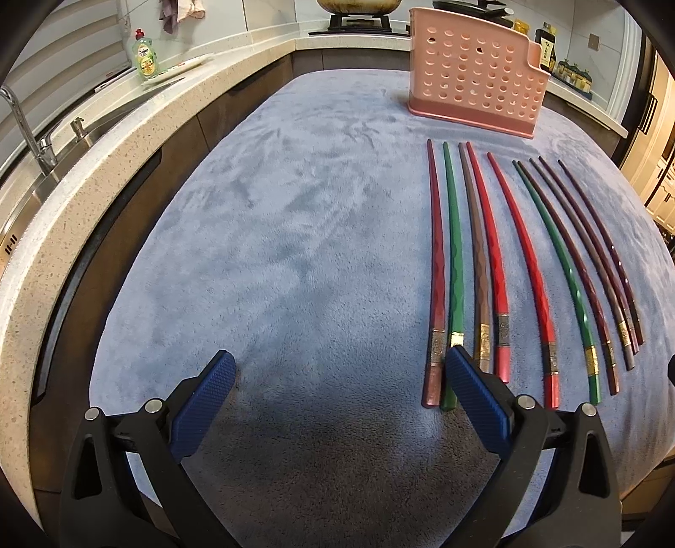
the blue-grey cloth at 295,253 vs the pink perforated utensil holder at 473,76 nearer camera = The blue-grey cloth
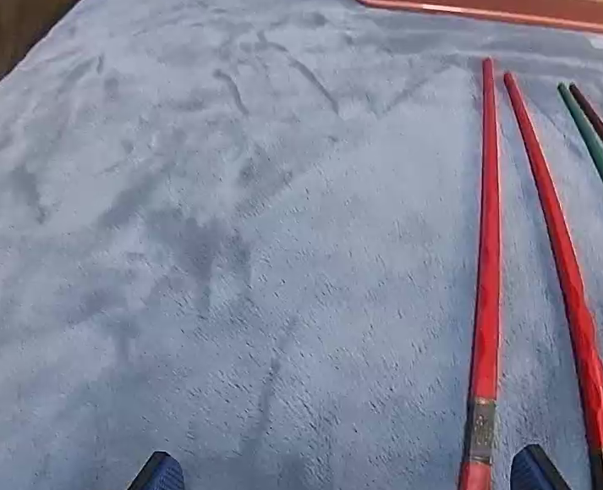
the cloth at 190,238 vs the spot at 114,371 nearer camera = The spot at 114,371
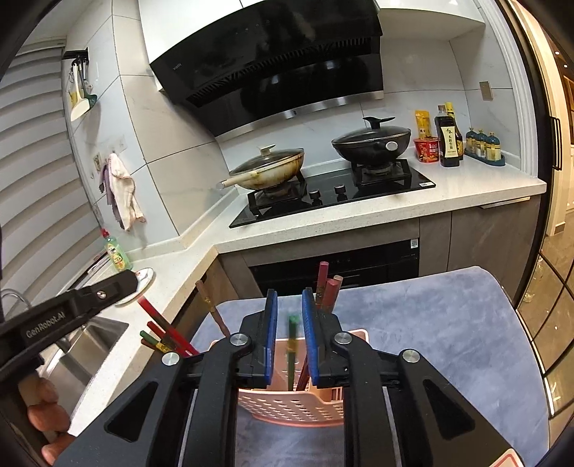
the spot at 409,314 vs the spot at 328,335 nearer camera = The spot at 328,335
